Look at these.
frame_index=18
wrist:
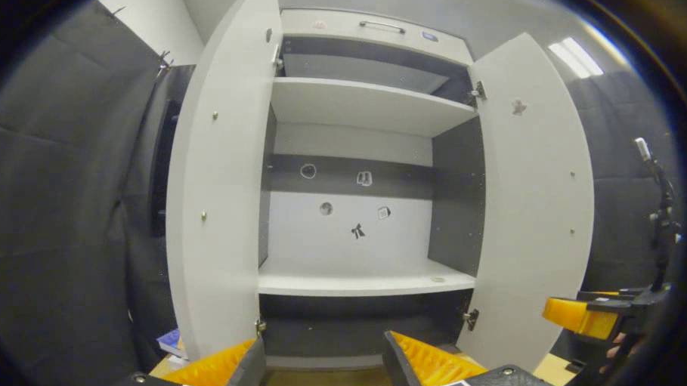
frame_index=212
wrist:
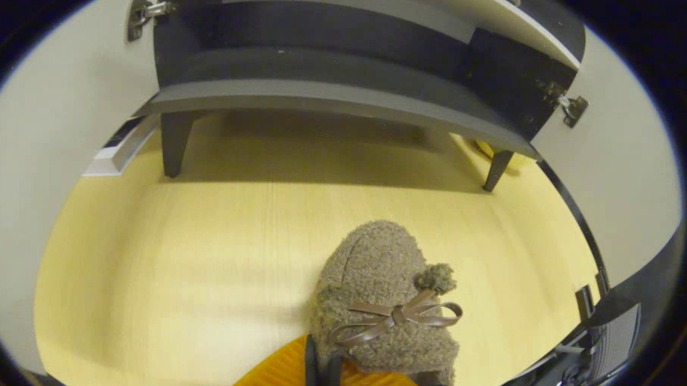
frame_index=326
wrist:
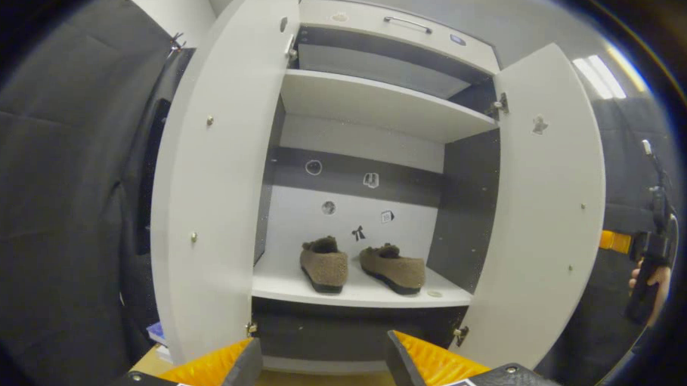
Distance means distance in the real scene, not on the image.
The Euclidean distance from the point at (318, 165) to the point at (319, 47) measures 37.3 cm.
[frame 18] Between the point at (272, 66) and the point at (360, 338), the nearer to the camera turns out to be the point at (272, 66).
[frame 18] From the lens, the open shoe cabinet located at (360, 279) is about 45.4 cm away.
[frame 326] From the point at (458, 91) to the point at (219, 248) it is 76.7 cm.
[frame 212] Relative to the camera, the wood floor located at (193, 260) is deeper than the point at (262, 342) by 3.3 cm.
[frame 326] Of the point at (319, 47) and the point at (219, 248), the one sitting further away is the point at (319, 47).
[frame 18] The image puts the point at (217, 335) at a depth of 17.9 cm.
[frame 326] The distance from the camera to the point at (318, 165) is 67.4 cm.
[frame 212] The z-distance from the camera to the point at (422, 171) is 33.5 cm.
